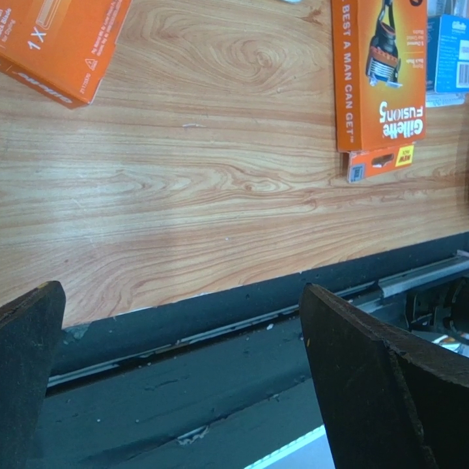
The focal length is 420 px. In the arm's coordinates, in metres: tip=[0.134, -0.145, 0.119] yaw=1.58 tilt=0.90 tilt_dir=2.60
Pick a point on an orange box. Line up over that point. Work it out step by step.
Orange box: pixel (25, 40)
Spot straight below the gripper: (73, 246)
Error right in the image ≈ -0.029 m
Error up in the image ≈ 0.101 m
Image right, in the arm's axes = (cos(yaw), sin(yaw)) = (cos(1.58), sin(1.58)) = (-0.009, 1.000)
Image up, in the arm's axes = (-sin(yaw), cos(yaw)) = (-1.000, -0.009)
Move = error right · image right + error up · image up = -0.029 · (-0.009, 1.000) + 0.101 · (-1.000, -0.009) = (-0.101, -0.030) m
New position = tip + move = (0.134, -0.145) + (-0.101, -0.030) = (0.033, -0.175) m
Length of the move = √((-0.101)² + (-0.030)²) = 0.105 m
Lined up before moving (within 0.02 m)? 0.105 ≥ 0.02, so no
